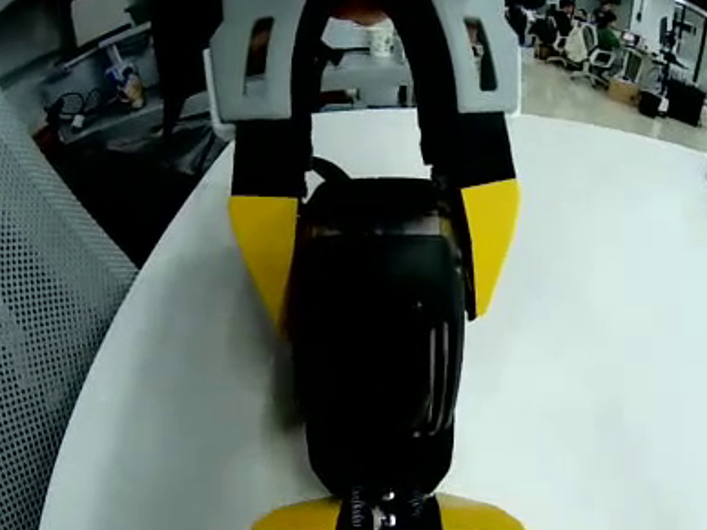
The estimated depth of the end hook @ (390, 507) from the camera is 9.8 centimeters.
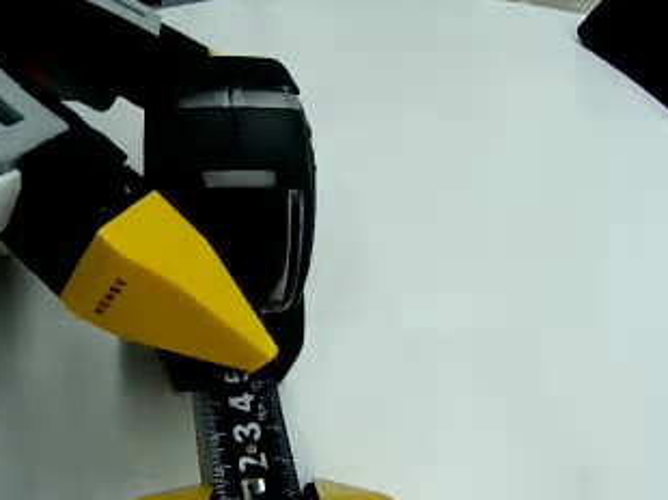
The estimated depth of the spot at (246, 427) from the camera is 12.0 centimeters.
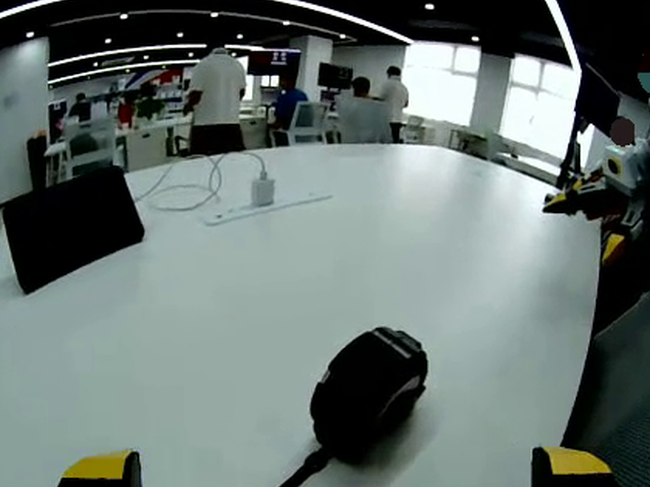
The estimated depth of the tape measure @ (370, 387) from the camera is 17.6 centimeters.
